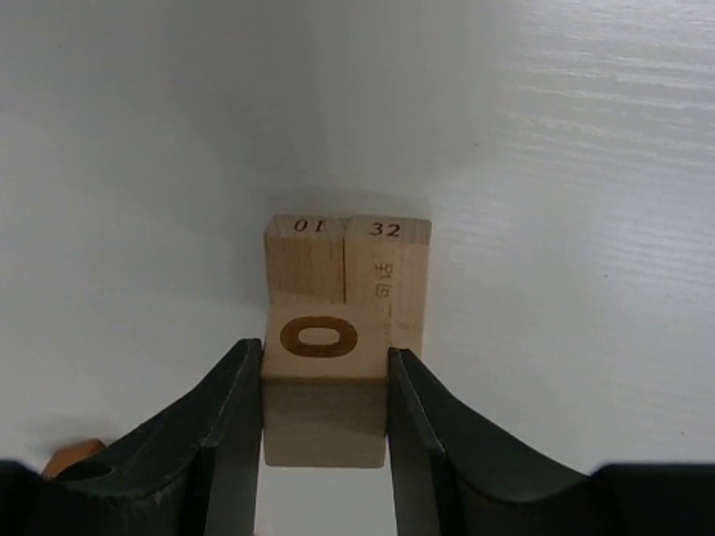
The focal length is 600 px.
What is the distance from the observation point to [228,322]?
0.714ft

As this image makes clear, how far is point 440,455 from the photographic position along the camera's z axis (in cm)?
7.9

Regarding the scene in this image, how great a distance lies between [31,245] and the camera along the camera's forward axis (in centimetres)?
21.2

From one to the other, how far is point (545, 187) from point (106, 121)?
0.132 meters

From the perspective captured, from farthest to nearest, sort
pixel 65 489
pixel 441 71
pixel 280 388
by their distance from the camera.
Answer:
pixel 441 71 > pixel 280 388 > pixel 65 489

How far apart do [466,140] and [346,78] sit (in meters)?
0.037

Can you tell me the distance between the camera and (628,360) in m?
0.202

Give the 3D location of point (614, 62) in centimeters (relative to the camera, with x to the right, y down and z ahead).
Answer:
(6.4, -5.2, 15.3)

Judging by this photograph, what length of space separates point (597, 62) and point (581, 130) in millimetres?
18

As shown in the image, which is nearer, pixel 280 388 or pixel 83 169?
pixel 280 388

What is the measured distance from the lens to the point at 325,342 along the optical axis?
0.457ft

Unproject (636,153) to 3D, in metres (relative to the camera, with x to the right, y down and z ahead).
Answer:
(0.075, -0.031, 0.164)

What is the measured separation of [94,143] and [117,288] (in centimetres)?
5.6

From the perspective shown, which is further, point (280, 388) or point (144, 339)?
point (144, 339)

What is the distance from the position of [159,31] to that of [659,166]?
0.141 meters

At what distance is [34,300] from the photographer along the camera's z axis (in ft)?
0.741

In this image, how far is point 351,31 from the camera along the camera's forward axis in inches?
6.19

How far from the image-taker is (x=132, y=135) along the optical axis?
18.2 cm

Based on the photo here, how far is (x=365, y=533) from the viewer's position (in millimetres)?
275

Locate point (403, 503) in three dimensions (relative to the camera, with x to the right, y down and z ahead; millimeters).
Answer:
(9, 45, 114)

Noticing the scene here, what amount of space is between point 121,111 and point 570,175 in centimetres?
13.2

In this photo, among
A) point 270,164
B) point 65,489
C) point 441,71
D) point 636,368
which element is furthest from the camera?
point 636,368

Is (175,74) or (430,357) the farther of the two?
(430,357)
